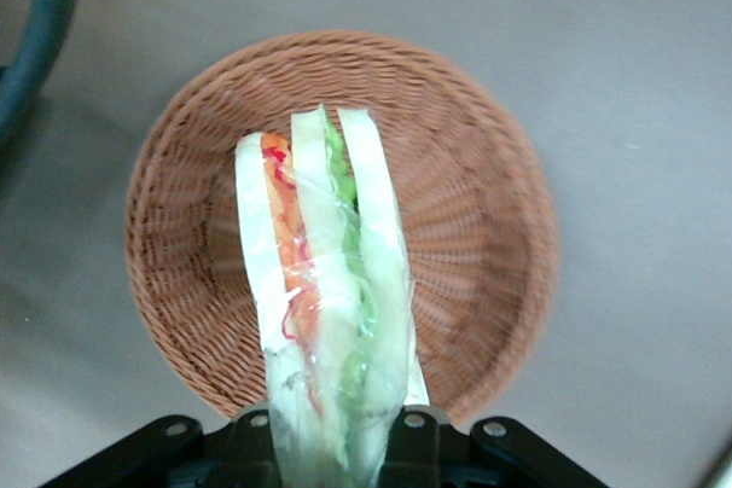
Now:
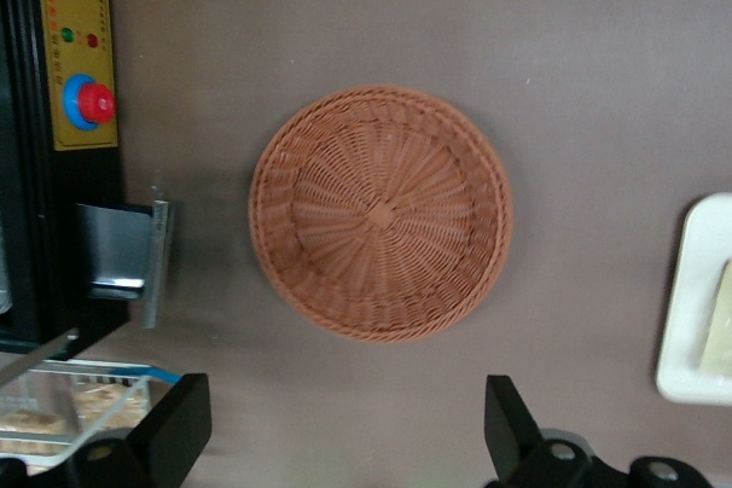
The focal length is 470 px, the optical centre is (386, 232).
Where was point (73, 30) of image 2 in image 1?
out of view
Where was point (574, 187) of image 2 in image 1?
[627, 321]
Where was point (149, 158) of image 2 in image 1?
[20, 11]
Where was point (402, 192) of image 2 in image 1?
hidden
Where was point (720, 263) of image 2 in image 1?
out of view
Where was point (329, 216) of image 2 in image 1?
hidden
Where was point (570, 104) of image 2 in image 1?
[676, 204]
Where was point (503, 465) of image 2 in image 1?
on the gripper
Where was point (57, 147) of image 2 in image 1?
out of view
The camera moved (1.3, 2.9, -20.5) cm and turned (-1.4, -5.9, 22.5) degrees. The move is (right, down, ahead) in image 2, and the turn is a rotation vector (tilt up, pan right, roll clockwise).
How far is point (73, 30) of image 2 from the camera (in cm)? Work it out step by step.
In image 1: out of view, so can't triangulate
Depth by eye ≈ 46.9 cm
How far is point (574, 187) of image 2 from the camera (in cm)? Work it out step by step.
In image 1: (627, 321)
Lens distortion: small
Corrected for the turn = (627, 321) rotated by (1.4, 5.9, -22.5) degrees = (705, 200)
Disparity in x = 705 - 574 = 131 px
Pixels from centre = 705 - 386 = 319 px
Depth = (focal length × move right - pixels from centre × move ahead) / disparity = (470 × 1.3 - 319 × (-20.5)) / 131 = (611 - (-6539.5)) / 131 = 7150.5 / 131 = 54.6 cm
